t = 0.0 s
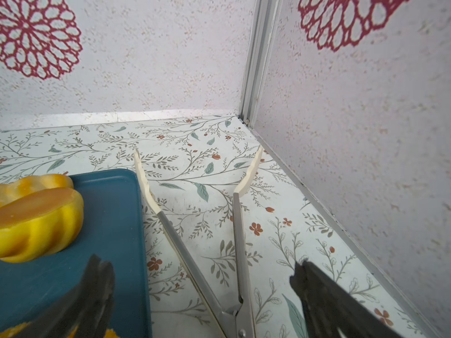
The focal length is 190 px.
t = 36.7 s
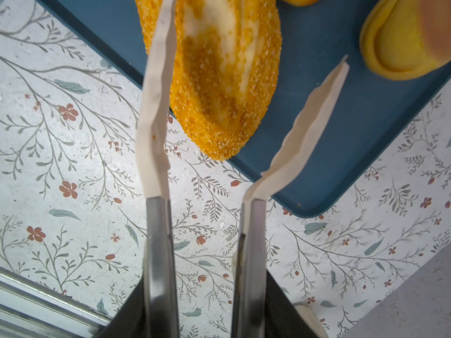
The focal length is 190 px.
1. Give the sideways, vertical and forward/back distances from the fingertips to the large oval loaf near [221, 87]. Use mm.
Right 10 millimetres, up 74 millimetres, forward 67 millimetres
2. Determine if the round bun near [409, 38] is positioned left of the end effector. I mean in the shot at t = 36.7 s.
No
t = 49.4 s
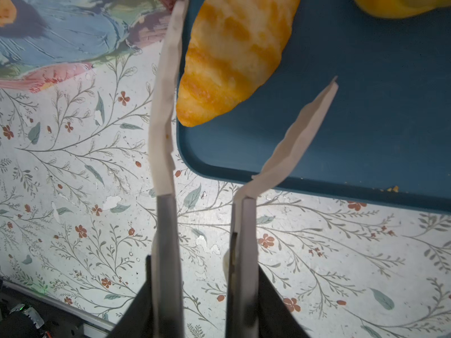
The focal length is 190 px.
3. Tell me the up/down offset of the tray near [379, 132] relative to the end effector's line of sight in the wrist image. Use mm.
Up 42 millimetres
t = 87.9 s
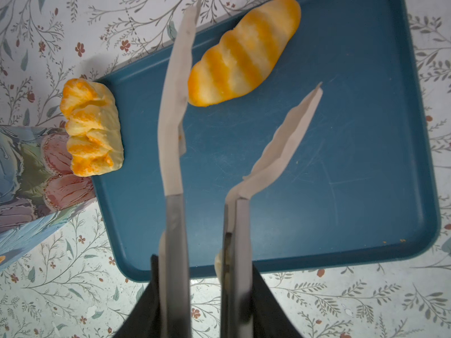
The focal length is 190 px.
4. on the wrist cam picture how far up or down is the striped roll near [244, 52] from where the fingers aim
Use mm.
Up 96 millimetres
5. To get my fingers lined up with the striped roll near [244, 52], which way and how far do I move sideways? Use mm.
Right 36 millimetres
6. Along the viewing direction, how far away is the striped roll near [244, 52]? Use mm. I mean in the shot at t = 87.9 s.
177 millimetres
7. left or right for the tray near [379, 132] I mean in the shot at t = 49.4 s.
Right
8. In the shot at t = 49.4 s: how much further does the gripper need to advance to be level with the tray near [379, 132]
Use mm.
82 millimetres
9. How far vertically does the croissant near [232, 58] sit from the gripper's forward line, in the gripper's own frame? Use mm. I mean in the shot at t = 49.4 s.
Up 90 millimetres
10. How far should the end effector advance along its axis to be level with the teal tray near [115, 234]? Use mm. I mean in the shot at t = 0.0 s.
101 millimetres
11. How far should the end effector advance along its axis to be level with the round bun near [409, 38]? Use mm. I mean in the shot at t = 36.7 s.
89 millimetres
